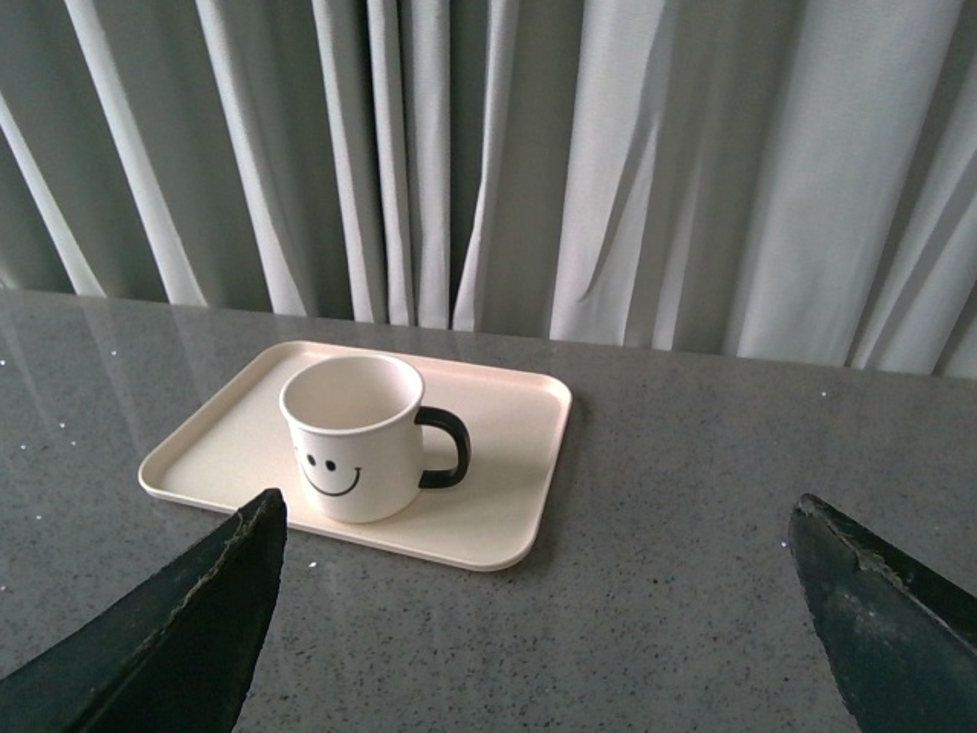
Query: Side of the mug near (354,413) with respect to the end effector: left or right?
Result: Left, no doubt.
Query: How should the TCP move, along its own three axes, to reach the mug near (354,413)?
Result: It's 11.1 centimeters left, 18.7 centimeters down and 30.8 centimeters forward.
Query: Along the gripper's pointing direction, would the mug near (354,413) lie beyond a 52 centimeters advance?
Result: no
